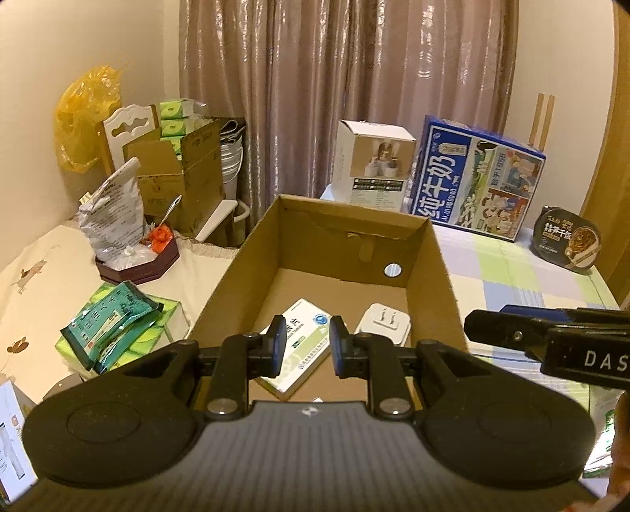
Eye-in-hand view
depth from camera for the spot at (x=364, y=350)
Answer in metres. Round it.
Approximately 0.10 m
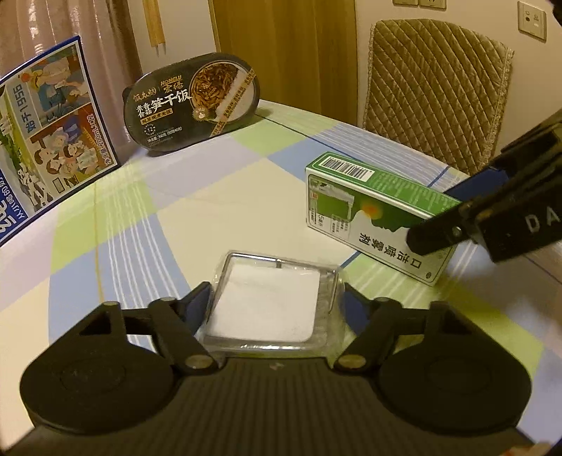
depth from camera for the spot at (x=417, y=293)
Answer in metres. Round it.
Approximately 0.16 m
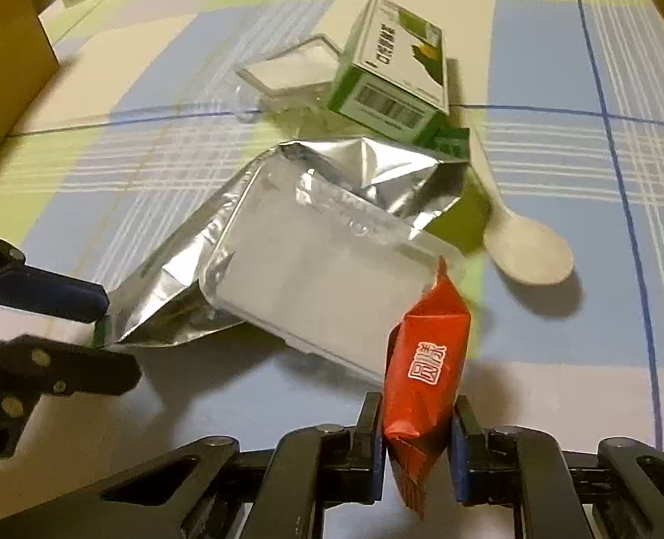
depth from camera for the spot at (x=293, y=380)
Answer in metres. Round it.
Approximately 0.21 m
